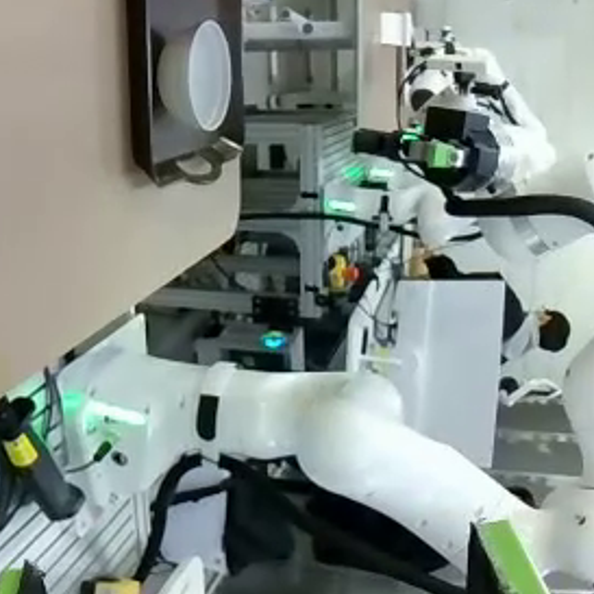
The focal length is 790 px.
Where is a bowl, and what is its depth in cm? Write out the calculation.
Pixel: (192, 70)
Edge pixels: (194, 29), (194, 127)
Size in the image = 127 - 29 = 98 px
Actual size: about 9.8 cm
Distance = focal length * actual size / size in the image = 790 * 9.8 / 98 = 79.0 cm
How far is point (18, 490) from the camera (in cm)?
84.9
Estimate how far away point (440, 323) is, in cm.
256.3
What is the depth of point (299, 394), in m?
0.899
